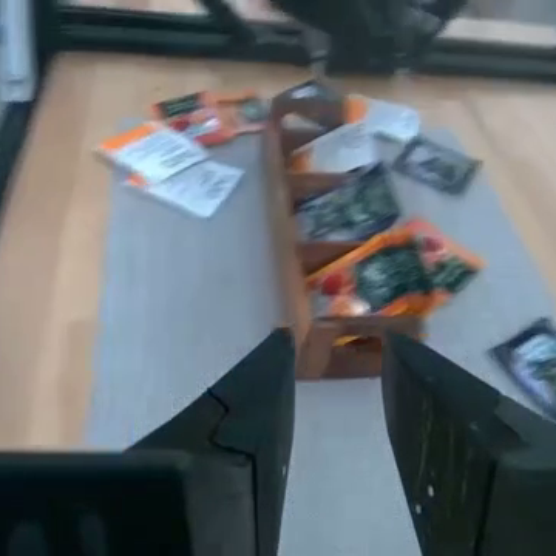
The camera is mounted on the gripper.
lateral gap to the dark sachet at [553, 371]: 18.0 centimetres right
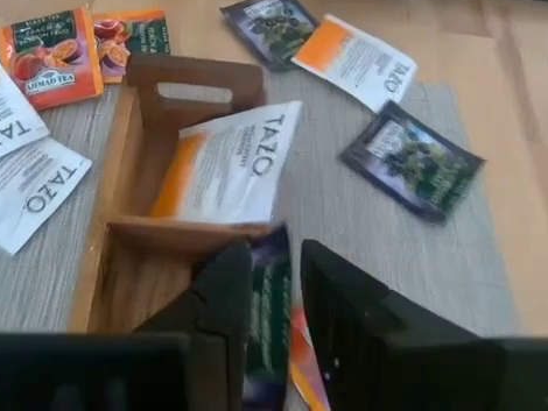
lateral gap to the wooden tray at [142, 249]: 5.8 centimetres left
